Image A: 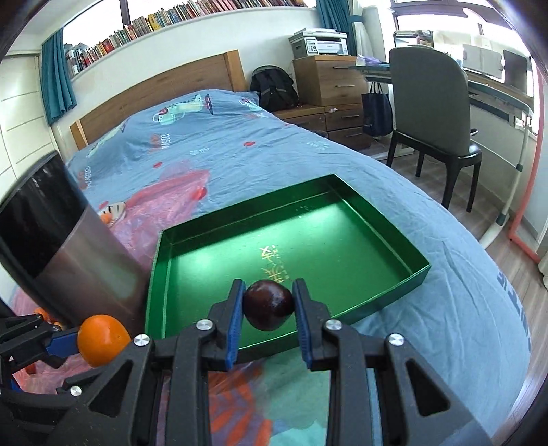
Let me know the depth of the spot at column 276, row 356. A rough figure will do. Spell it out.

seven inches

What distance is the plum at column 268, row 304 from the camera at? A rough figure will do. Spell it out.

four inches

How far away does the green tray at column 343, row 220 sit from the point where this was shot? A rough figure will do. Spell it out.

eleven inches

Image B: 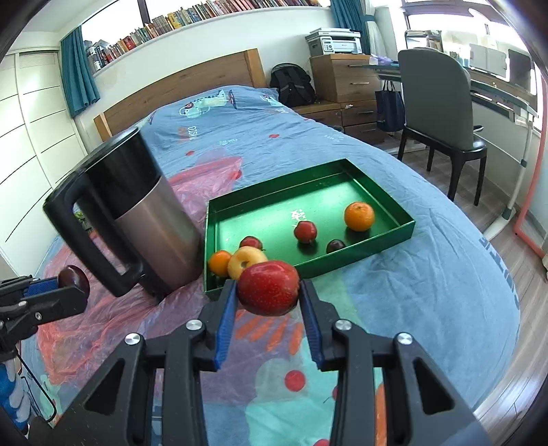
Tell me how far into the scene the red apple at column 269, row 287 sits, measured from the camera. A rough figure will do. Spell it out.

four inches

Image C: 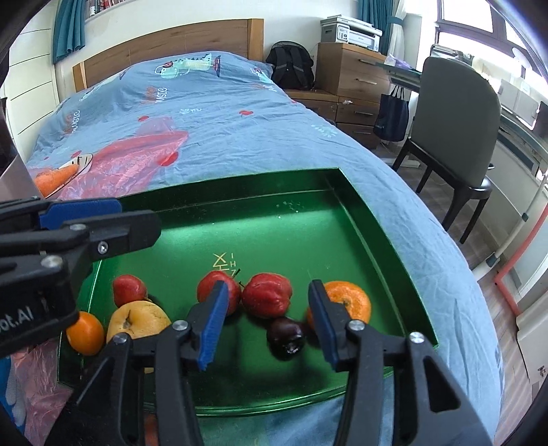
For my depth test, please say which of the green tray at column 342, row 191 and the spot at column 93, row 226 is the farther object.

the green tray at column 342, row 191

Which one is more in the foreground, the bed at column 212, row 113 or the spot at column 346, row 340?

the spot at column 346, row 340

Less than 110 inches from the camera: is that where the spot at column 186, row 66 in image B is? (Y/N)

Y

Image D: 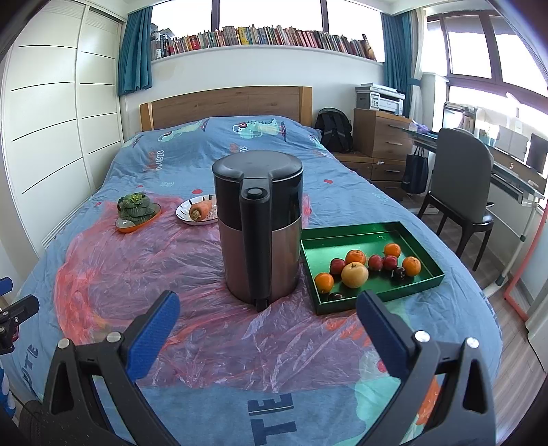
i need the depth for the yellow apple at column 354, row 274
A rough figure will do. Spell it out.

fourteen inches

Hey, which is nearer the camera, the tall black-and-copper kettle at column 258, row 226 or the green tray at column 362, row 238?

the tall black-and-copper kettle

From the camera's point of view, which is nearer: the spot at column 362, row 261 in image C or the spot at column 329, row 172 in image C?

the spot at column 362, row 261 in image C

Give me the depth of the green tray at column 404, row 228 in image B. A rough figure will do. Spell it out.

ten inches

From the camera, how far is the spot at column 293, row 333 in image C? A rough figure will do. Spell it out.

five inches

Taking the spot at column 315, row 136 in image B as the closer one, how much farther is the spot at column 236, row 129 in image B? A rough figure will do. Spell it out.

twelve inches

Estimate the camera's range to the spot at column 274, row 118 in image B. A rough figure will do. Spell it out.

thirty-eight inches

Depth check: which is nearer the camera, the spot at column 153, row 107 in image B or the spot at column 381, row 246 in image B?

the spot at column 381, row 246 in image B

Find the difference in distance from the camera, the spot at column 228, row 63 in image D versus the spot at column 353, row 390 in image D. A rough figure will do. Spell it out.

forty-seven inches

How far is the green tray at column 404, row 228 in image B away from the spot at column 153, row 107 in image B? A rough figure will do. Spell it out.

seventy-five inches

